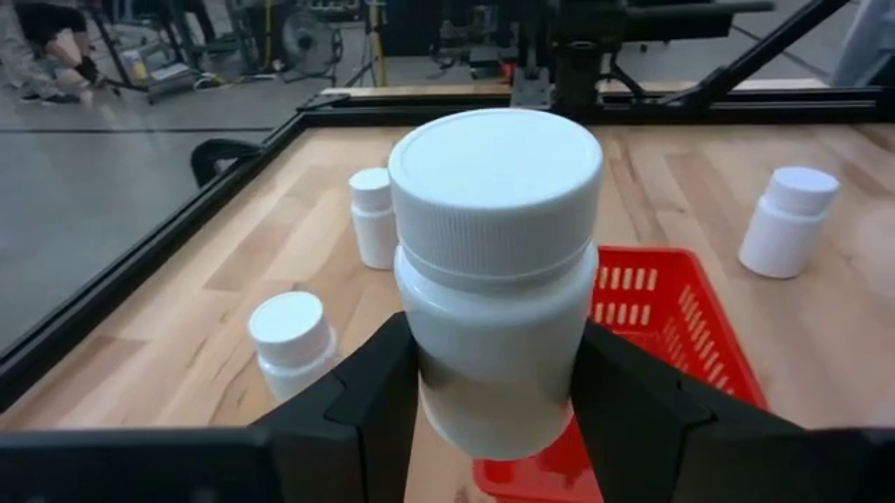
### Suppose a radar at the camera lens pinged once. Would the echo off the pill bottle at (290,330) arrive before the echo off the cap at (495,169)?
no

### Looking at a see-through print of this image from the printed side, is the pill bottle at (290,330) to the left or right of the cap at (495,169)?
left

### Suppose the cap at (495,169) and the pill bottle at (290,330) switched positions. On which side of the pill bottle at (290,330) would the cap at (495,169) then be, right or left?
left

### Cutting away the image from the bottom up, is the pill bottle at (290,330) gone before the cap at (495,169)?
yes

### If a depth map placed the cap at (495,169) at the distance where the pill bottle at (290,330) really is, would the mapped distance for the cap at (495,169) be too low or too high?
too high

